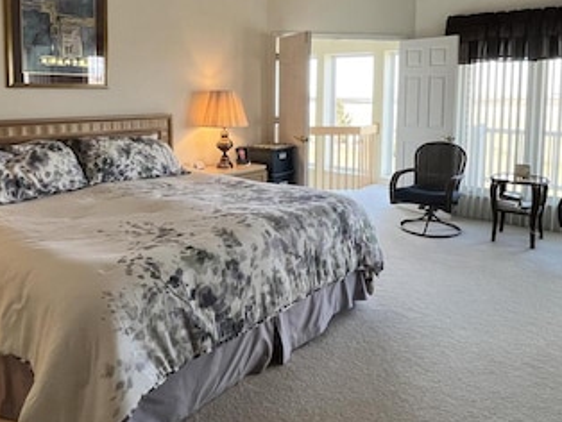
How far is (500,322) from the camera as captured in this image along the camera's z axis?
3.18 meters

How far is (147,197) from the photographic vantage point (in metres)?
3.10

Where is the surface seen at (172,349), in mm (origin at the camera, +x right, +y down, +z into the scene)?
(-417, 512, 2042)

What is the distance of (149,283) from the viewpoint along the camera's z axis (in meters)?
1.99

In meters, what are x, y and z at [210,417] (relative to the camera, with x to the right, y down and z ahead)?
(-0.30, 0.86, 2.33)

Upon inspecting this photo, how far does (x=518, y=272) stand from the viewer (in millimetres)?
3972

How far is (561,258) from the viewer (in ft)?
14.1

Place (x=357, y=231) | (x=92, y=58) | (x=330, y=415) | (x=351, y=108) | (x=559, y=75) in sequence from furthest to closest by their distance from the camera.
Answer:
(x=351, y=108)
(x=559, y=75)
(x=92, y=58)
(x=357, y=231)
(x=330, y=415)

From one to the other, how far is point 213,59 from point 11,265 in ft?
10.7

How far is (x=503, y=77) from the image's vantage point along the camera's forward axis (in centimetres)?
505

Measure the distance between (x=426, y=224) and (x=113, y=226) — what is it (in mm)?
3465

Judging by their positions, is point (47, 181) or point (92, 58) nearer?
point (47, 181)

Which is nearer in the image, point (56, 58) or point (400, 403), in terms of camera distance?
point (400, 403)

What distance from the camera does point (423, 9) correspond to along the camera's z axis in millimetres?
5430

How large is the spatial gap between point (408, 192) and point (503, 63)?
1.74 m

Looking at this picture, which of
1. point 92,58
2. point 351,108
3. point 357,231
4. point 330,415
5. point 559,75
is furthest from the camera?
point 351,108

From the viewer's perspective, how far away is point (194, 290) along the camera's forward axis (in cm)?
214

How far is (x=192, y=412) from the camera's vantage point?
92.2 inches

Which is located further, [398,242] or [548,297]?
[398,242]

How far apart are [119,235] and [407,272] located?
2411mm

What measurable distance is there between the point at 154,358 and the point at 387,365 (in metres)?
1.28

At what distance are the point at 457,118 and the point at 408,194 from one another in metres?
1.26

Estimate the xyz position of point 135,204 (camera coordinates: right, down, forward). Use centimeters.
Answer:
(-85, -6, 294)
